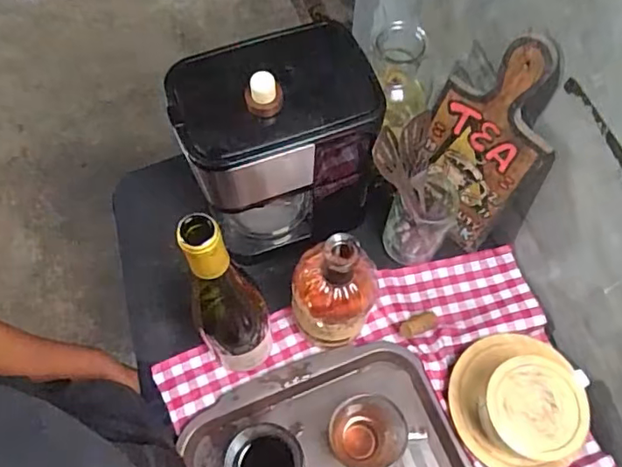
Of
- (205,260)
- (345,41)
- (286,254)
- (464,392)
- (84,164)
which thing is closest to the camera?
(205,260)

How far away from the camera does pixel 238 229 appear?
0.683m

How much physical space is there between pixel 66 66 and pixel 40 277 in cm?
68.9

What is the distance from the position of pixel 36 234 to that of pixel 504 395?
1364mm

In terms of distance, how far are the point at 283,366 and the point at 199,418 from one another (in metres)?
0.110

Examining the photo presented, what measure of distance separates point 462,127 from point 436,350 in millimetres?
270

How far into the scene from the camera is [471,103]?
0.628m

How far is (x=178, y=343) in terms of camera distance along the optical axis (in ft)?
2.256

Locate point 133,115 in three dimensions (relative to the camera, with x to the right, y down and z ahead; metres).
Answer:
(-0.541, -0.359, 1.687)

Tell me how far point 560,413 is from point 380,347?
0.682 ft

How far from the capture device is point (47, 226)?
5.002 ft

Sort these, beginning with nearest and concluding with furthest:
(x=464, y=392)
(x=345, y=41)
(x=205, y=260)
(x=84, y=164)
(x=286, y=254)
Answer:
(x=205, y=260) → (x=345, y=41) → (x=464, y=392) → (x=286, y=254) → (x=84, y=164)

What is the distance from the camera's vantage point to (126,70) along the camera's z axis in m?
1.756

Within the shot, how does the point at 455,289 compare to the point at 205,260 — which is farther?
the point at 455,289

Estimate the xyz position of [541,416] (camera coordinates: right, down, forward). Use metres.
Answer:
(0.229, 0.182, 0.545)

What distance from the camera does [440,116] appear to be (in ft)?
2.176

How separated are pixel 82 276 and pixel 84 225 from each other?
0.144 metres

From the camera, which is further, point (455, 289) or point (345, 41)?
point (455, 289)

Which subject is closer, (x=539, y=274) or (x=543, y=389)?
(x=543, y=389)

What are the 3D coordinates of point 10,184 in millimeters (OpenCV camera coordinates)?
(-850, -138, 1577)

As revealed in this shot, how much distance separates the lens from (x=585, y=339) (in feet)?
2.105

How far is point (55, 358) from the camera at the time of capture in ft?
1.786

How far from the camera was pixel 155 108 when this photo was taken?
170.5 cm
